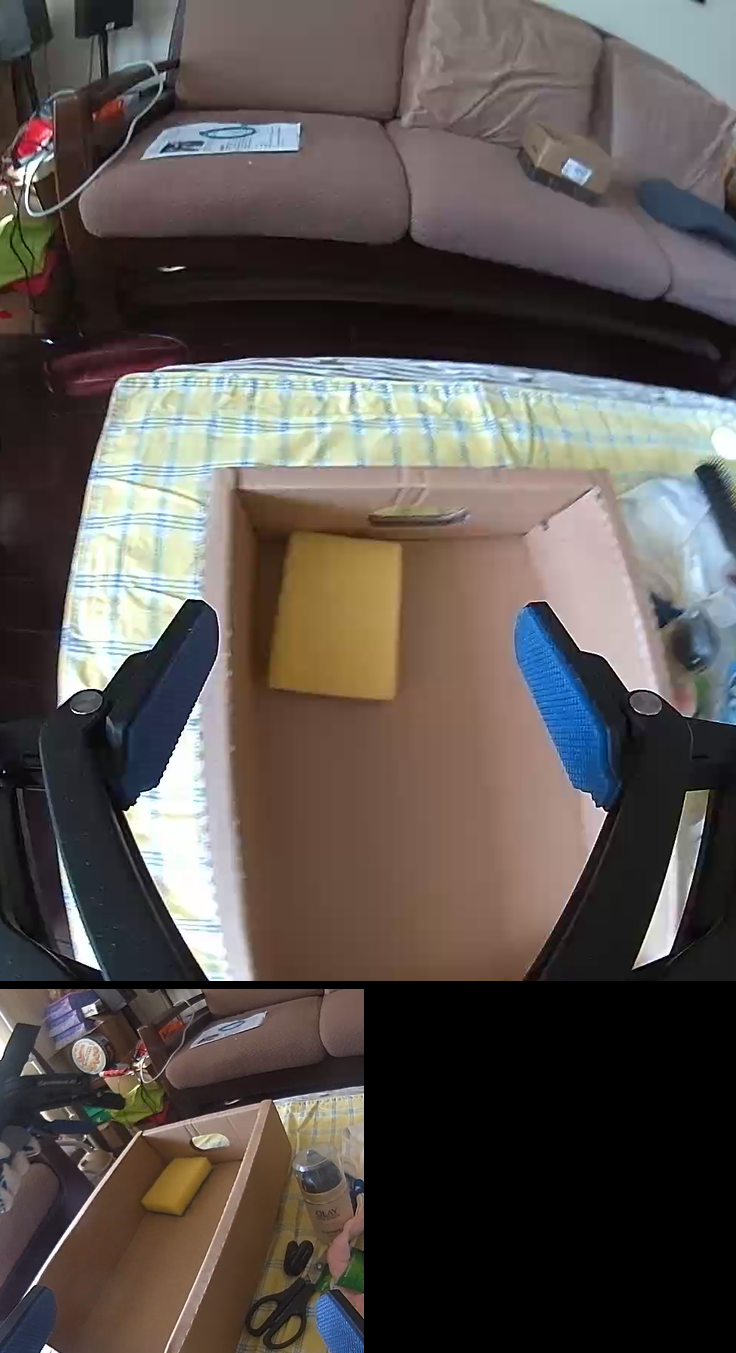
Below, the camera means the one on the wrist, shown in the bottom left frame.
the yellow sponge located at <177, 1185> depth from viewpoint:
455 millimetres.
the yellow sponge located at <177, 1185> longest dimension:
105 millimetres.
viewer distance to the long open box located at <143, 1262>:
413 millimetres.
